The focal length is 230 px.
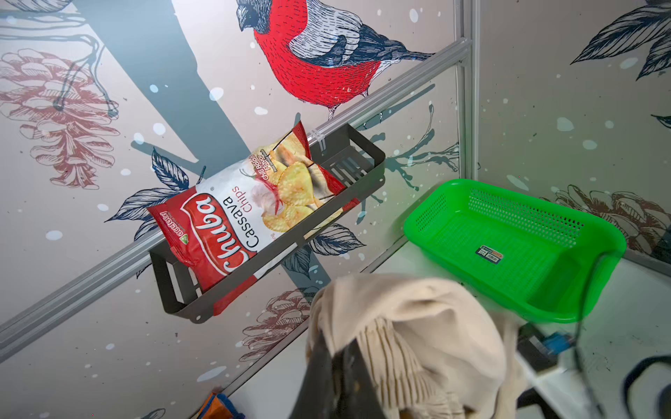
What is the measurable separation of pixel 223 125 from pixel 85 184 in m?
0.215

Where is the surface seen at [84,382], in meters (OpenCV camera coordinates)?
(-0.472, 0.315, 0.445)

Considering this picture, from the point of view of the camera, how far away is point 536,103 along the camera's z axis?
0.541 metres

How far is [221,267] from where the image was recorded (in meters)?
0.352

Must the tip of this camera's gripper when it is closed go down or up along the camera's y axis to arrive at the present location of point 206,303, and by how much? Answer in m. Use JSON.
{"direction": "down", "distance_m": 0.082}

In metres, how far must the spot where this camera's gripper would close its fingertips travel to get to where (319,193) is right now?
0.305

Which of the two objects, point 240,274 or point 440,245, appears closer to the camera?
point 240,274

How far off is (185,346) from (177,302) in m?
0.276

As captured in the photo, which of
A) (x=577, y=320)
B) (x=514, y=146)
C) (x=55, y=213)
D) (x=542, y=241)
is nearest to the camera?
(x=55, y=213)

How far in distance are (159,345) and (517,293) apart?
0.781 meters

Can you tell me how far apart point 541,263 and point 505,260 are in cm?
6.8

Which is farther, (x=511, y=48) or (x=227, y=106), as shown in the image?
(x=511, y=48)

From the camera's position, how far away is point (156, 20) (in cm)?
33.3

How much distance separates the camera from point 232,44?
386 mm

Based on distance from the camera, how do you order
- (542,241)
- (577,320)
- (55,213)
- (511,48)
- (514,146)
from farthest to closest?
(514,146), (542,241), (511,48), (577,320), (55,213)

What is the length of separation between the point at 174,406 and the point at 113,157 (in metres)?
0.561

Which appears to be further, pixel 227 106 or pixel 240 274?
pixel 227 106

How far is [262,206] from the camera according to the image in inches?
14.92

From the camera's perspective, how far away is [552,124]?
0.539 m

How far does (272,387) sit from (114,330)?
0.345 metres

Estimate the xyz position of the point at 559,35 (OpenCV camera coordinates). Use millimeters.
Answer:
(430, -302, 449)

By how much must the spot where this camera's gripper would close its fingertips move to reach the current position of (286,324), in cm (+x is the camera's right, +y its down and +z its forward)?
(-13.5, 26.5, 56.6)

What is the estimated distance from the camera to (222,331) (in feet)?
1.857

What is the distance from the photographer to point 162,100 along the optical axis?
0.367 metres

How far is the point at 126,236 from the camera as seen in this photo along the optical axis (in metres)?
0.403

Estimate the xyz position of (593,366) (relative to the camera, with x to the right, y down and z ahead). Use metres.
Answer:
(0.447, 0.262, 0.406)

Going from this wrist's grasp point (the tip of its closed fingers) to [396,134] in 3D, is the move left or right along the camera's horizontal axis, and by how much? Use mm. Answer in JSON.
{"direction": "right", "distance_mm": 164}
